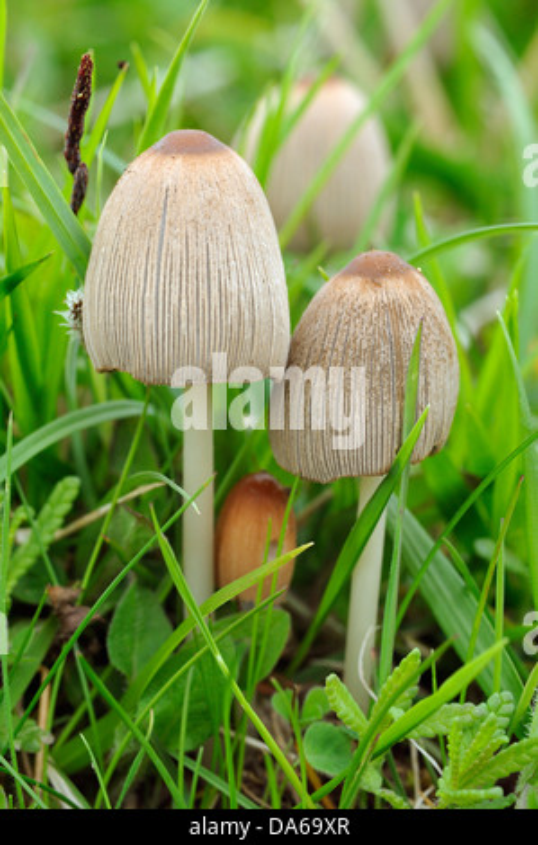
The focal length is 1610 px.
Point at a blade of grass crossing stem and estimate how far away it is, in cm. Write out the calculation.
Position in the image: (398, 520)
Edges: (384, 682), (420, 326)
Size in pixels = √((420 − 384)² + (682 − 326)²) = 358 px
Physical size ≈ 5.0 cm
Distance = focal length × physical size ÷ size in pixels = 1610 × 5.0 ÷ 358 = 22.5 cm
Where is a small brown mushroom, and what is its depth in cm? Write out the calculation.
Position in the image: (364, 400)
Edges: (353, 691), (378, 252)
Size in pixels = √((378 − 353)² + (691 − 252)²) = 440 px
Physical size ≈ 6.2 cm
Distance = focal length × physical size ÷ size in pixels = 1610 × 6.2 ÷ 440 = 22.7 cm
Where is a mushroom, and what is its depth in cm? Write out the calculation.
Position in the image: (188, 295)
Edges: (184, 130), (202, 601)
Size in pixels = √((202 − 184)² + (601 − 130)²) = 471 px
Physical size ≈ 6.4 cm
Distance = focal length × physical size ÷ size in pixels = 1610 × 6.4 ÷ 471 = 21.9 cm
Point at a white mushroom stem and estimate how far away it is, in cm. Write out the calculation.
Position in the image: (364, 604)
Edges: (362, 709), (375, 477)
Size in pixels = √((375 − 362)² + (709 − 477)²) = 232 px
Physical size ≈ 3.6 cm
Distance = focal length × physical size ÷ size in pixels = 1610 × 3.6 ÷ 232 = 25.0 cm
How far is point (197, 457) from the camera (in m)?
0.242
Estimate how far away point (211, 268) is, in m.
0.217
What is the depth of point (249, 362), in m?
0.221
